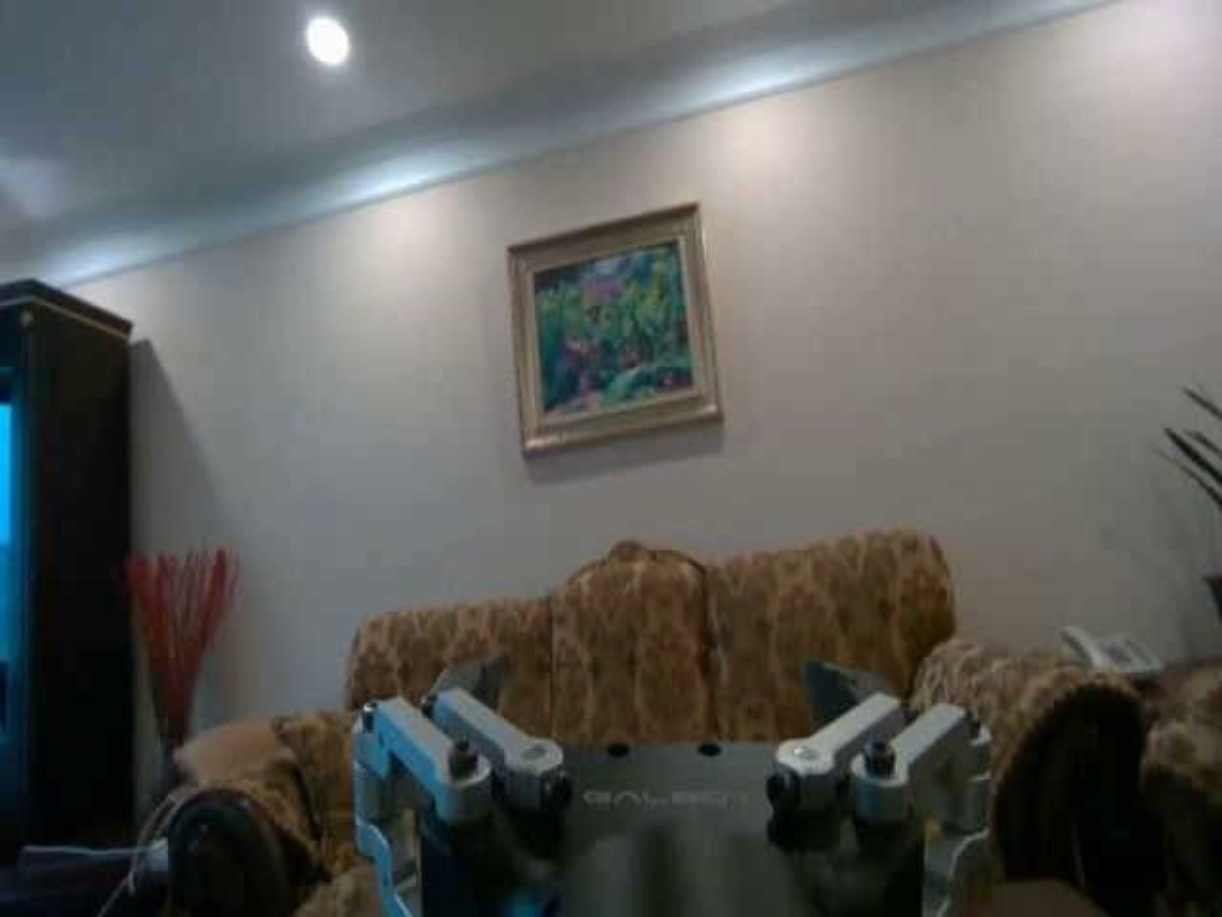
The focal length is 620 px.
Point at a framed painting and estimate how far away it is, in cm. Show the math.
Location: (615, 329)
Opposite edges: (514, 340), (712, 316)
Apparent size = sqrt((712 - 514)^2 + (340 - 316)^2) = 199 px
True size ≈ 79.2 cm
Distance from the camera = focal length * true size / apparent size = 620 * 79.2 / 199 = 246.8 cm
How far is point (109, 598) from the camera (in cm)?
260.8
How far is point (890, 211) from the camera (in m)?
2.362
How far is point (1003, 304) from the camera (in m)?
2.259
